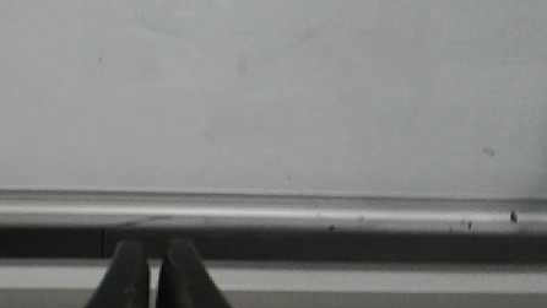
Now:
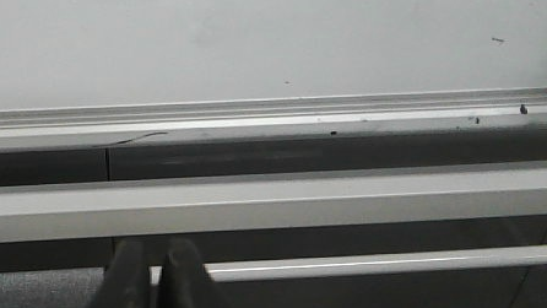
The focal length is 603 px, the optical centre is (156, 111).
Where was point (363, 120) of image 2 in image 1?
[360, 218]
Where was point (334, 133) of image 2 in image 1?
[332, 228]
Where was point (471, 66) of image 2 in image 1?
[465, 174]
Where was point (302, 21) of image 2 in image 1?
[306, 122]
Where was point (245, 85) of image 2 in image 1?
[249, 177]
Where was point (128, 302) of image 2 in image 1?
on the gripper
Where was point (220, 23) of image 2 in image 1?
[227, 119]
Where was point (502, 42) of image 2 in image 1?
[495, 153]
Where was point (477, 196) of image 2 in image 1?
[469, 297]
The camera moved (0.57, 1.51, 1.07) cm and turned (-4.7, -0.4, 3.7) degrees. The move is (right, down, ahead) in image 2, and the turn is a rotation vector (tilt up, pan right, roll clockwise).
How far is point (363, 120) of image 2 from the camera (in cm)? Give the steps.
In image 1: (360, 218)
Lens distortion: small
Without the rotation = (360, 218) rotated by (4.7, 0.4, -3.7) degrees = (367, 154)
Disparity in y = 154 - 120 = 34 px
Pixels from centre = 154 - 111 = 43 px
Depth = (focal length × move down - pixels from centre × move ahead) / disparity = (603 × 1.51 - 43 × 1.07) / 34 = (910.53 - 46.01) / 34 = 864.52 / 34 = 25.4 cm
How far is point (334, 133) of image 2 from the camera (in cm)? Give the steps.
In image 1: (332, 228)
Lens distortion: small
Without the rotation = (332, 228) rotated by (4.7, 0.4, -3.7) degrees = (340, 166)
Disparity in y = 166 - 133 = 33 px
Pixels from centre = 166 - 111 = 55 px
Depth = (focal length × move down - pixels from centre × move ahead) / disparity = (603 × 1.51 - 55 × 1.07) / 33 = (910.53 - 58.85) / 33 = 851.68 / 33 = 25.8 cm
